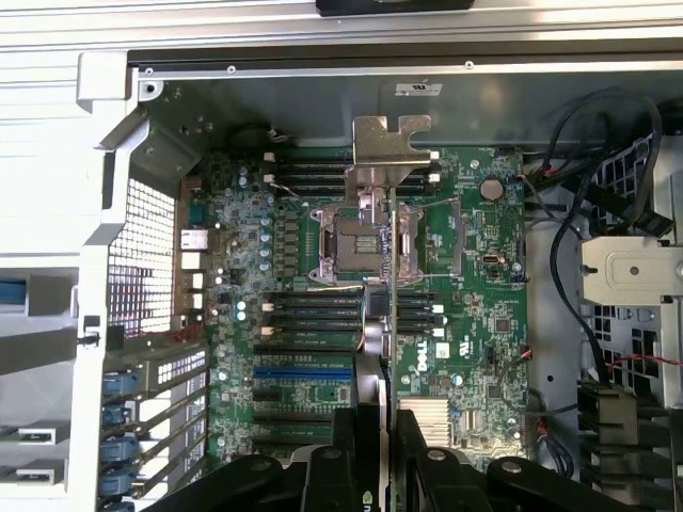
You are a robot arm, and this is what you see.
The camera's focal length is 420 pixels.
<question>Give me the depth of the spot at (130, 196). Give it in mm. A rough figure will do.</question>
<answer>287 mm</answer>
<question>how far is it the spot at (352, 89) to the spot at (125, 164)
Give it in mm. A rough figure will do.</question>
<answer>150 mm</answer>
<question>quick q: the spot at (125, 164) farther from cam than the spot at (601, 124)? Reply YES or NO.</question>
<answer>NO</answer>
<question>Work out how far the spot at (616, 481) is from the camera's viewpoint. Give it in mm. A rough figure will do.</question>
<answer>274 mm</answer>
